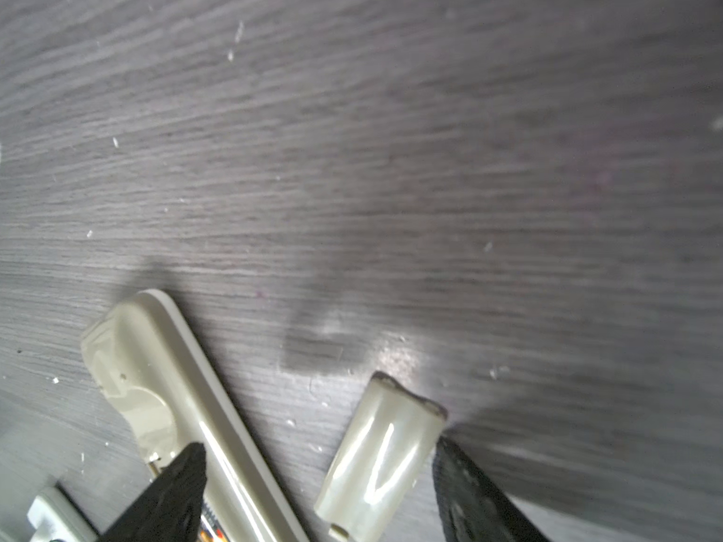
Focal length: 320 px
### what is distance of the loose battery cover located at (380, 457) to the camera
Report lengths in centimetres. Round it.
Roughly 10 centimeters

### Is the spot at (26, 380) further back in the scene than the spot at (101, 151)?
Yes

### Measure the straight-line distance from the spot at (101, 151) to the spot at (353, 23). Report lengths in centimetres. Round it.
Roughly 10 centimeters

### Depth-wise, which is further back, the spot at (140, 304) or the spot at (616, 406)?
The spot at (140, 304)

### Distance of the spot at (665, 520) from the lens? Report lengths in centimetres. Round it.
Roughly 8 centimeters

### From where this photo was taken, how far away is the spot at (353, 23)? Report lengths in centimetres. Round it.
Roughly 7 centimeters

### If I'm looking through this camera, how far away is the spot at (540, 393)? Report lengths in centimetres. Round it.
Roughly 8 centimeters

